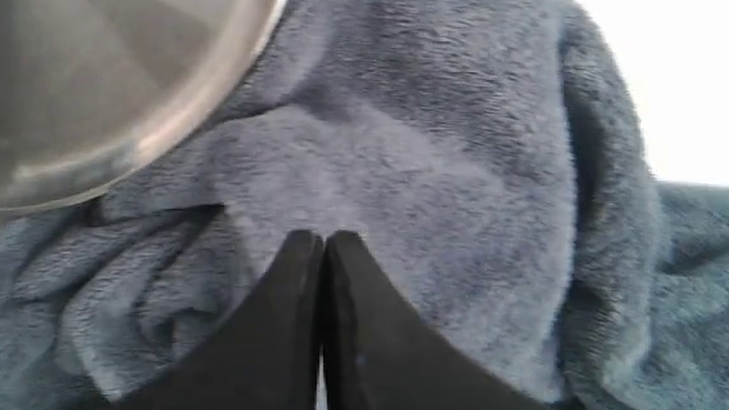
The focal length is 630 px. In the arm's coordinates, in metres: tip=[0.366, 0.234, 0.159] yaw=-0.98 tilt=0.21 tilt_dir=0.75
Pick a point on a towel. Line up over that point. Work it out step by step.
Towel: at (420, 146)
Where the gripper would land: (325, 207)
Gap right in the picture ≈ 0.032 m
Gap up in the picture ≈ 0.015 m
Picture right, in the arm's axes = (cos(yaw), sin(yaw)) = (cos(-0.98), sin(-0.98)) = (0.557, -0.830)
Picture up, in the arm's axes = (-sin(yaw), cos(yaw)) = (0.830, 0.557)
Move = gap right * picture right + gap up * picture up = 0.032 * (0.557, -0.830) + 0.015 * (0.830, 0.557) = (0.030, -0.018) m
New position = tip + move = (0.366, 0.234) + (0.030, -0.018) = (0.396, 0.216) m
Length of the move = sqrt(0.030^2 + (-0.018)^2) = 0.035 m
Lined up before moving (within 0.02 m)? 0.035 >= 0.02, so no
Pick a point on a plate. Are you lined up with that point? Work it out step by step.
Plate: at (72, 4)
Where the gripper would land: (325, 207)
Gap right in the picture ≈ -0.113 m
Gap up in the picture ≈ 0.064 m
Picture right, in the arm's axes = (cos(yaw), sin(yaw)) = (cos(-0.98), sin(-0.98)) = (0.557, -0.830)
Picture up, in the arm's axes = (-sin(yaw), cos(yaw)) = (0.830, 0.557)
Move = gap right * picture right + gap up * picture up = -0.113 * (0.557, -0.830) + 0.064 * (0.830, 0.557) = (-0.010, 0.129) m
New position = tip + move = (0.366, 0.234) + (-0.010, 0.129) = (0.356, 0.363) m
Length of the move = sqrt((-0.010)^2 + 0.129^2) = 0.129 m
Lined up (within 0.02 m)? 0.129 >= 0.02, so no
